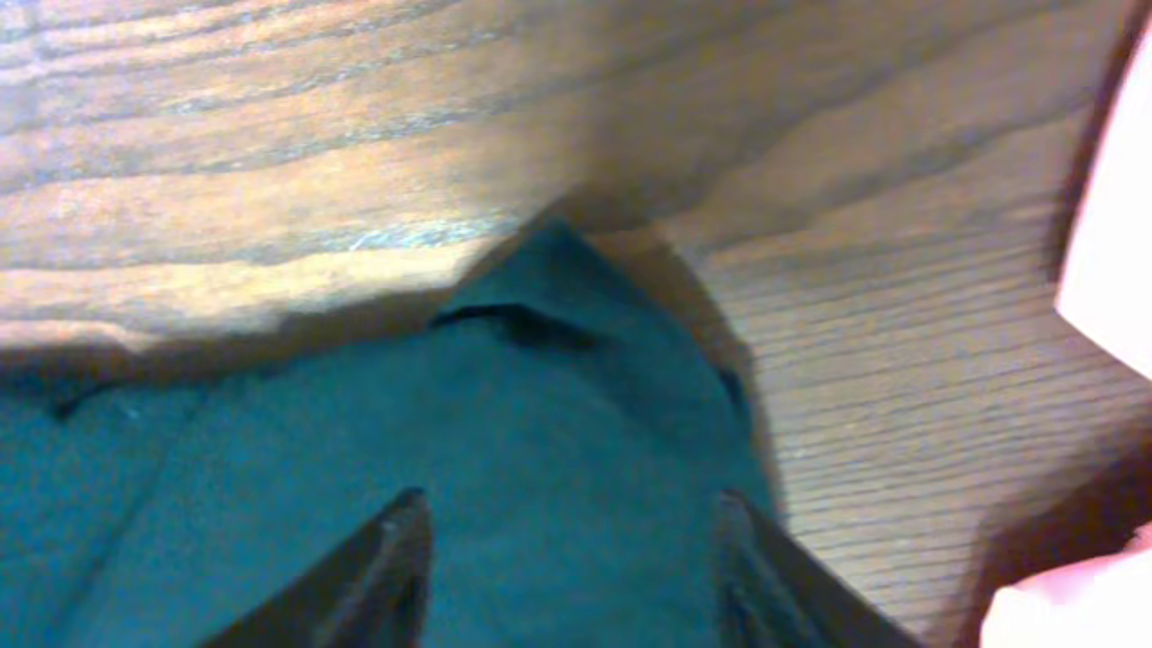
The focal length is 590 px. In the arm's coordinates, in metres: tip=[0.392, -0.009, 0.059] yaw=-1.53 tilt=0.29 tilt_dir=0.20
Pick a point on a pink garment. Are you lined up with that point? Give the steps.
Pink garment: at (1077, 605)
Going straight down, the gripper lands at: (582, 417)
Error right in the image: about 0.124 m
Error up in the image: about -0.041 m
Image right, in the arm's axes = (cos(yaw), sin(yaw)) = (cos(-1.53), sin(-1.53)) = (0.041, -0.999)
Image up, in the arm's axes = (-sin(yaw), cos(yaw)) = (0.999, 0.041)
Move = error right * image right + error up * image up = 0.124 * (0.041, -0.999) + (-0.041) * (0.999, 0.041) = (-0.036, -0.126) m
New position = tip + move = (0.392, -0.009) + (-0.036, -0.126) = (0.356, -0.135) m
Length of the move = sqrt((-0.036)^2 + (-0.126)^2) = 0.131 m
Lined up (within 0.02 m)? 0.131 >= 0.02, so no
